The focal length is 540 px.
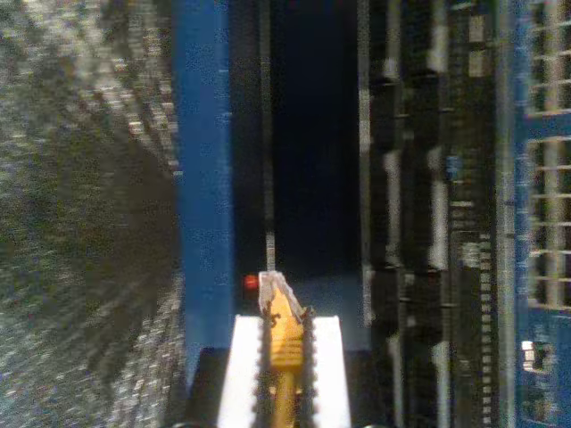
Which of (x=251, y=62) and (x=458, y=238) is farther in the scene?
(x=251, y=62)

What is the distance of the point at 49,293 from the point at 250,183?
0.585 feet

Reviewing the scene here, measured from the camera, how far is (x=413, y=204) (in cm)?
32.0

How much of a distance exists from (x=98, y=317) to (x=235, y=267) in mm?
128

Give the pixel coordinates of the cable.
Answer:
(284, 334)

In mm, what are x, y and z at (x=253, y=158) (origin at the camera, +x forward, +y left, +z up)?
(431, 30, 43)

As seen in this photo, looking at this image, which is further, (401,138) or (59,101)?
(401,138)

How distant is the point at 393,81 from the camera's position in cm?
32.5

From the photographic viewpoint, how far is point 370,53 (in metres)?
0.34

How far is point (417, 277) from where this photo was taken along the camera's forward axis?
0.32 meters

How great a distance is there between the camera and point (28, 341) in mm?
291

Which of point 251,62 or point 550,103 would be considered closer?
point 550,103

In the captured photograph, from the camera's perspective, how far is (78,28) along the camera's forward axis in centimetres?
30.4

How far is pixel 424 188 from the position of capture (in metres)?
0.32

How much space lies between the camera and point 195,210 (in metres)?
0.40

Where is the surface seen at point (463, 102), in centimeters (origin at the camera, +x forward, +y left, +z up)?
(29.9, -9.4, 6.0)

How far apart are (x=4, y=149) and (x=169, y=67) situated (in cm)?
11.6

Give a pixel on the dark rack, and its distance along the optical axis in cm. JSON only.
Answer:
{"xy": [419, 224], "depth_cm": 31.8}

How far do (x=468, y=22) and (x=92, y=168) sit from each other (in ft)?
0.74
